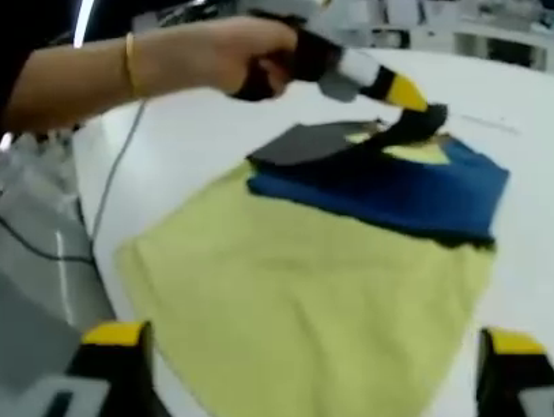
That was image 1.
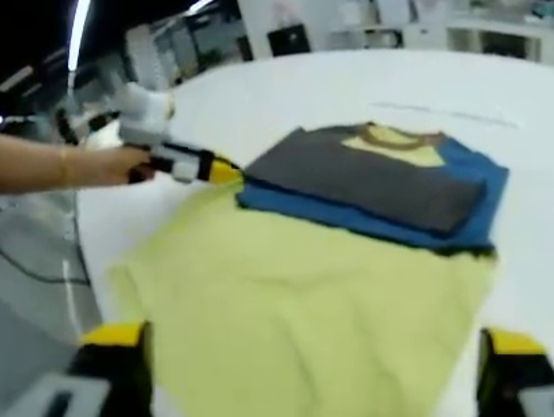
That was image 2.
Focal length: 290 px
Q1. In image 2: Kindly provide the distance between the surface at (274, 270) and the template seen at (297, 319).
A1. 60 mm

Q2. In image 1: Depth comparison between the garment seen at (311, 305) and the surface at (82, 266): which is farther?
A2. the surface at (82, 266)

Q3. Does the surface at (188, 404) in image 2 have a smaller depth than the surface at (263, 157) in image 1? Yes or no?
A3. yes

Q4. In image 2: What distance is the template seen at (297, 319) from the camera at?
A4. 215 mm

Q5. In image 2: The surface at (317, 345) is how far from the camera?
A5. 191 mm

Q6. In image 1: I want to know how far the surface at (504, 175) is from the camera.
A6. 268 mm

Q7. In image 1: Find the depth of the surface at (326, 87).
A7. 214 mm

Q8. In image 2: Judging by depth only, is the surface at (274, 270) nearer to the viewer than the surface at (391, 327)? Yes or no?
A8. no

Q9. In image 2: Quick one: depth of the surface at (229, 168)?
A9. 393 mm

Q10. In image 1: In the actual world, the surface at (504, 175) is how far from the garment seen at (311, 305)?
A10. 280 mm

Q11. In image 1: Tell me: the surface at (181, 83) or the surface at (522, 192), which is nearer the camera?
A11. the surface at (181, 83)

